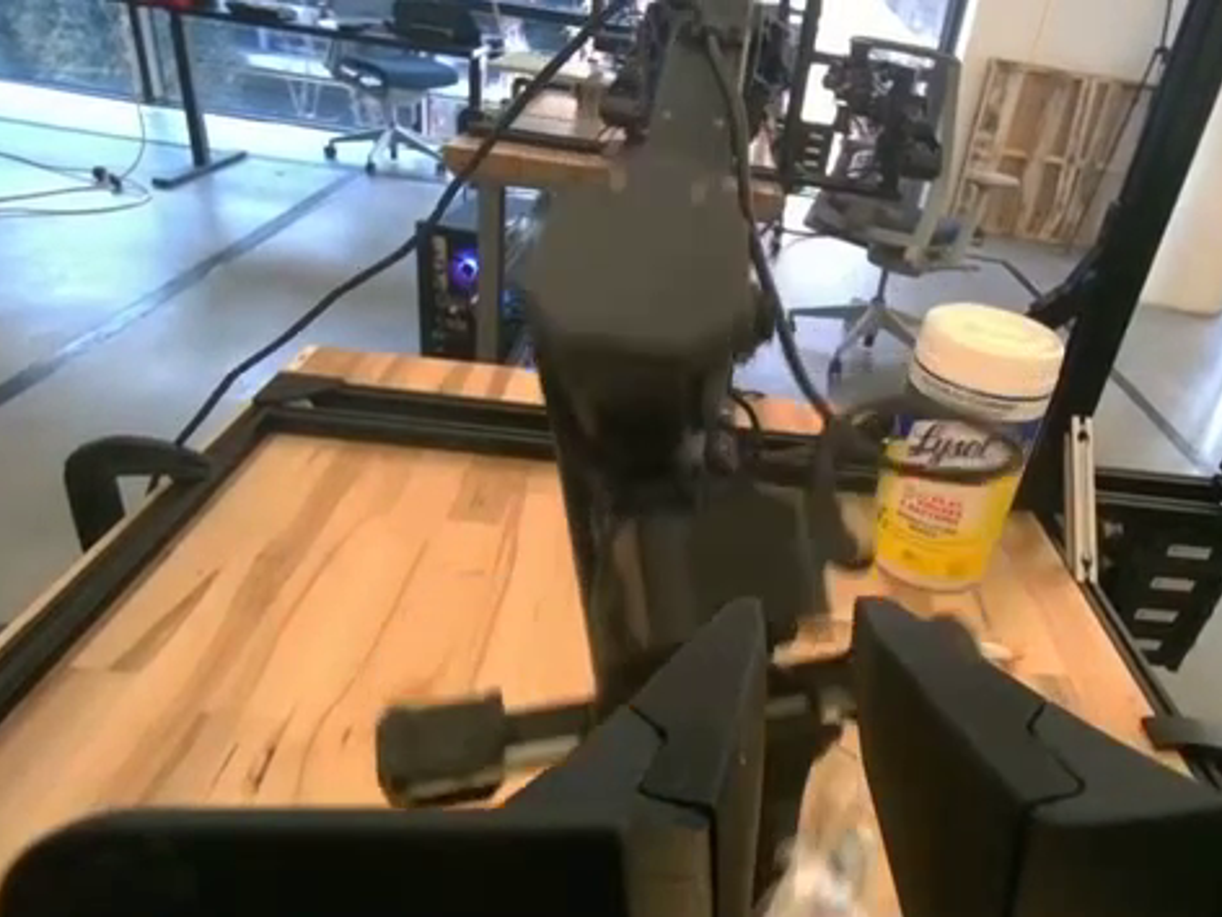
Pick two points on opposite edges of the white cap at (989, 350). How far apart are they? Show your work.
Physical size: about 10.2 cm
Opposite edges: (919, 333), (1057, 367)
Size in pixels = sqrt((1057 - 919)^2 + (367 - 333)^2) = 142 px
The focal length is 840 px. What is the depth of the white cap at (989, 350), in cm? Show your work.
Distance from the camera = focal length * physical size / size in pixels = 840 * 10.2 / 142 = 60.3 cm
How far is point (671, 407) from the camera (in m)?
0.23
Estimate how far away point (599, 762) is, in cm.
6.3
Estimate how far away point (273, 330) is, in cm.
291.7
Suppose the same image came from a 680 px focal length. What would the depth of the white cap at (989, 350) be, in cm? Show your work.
Distance from the camera = focal length * physical size / size in pixels = 680 * 10.2 / 142 = 48.8 cm
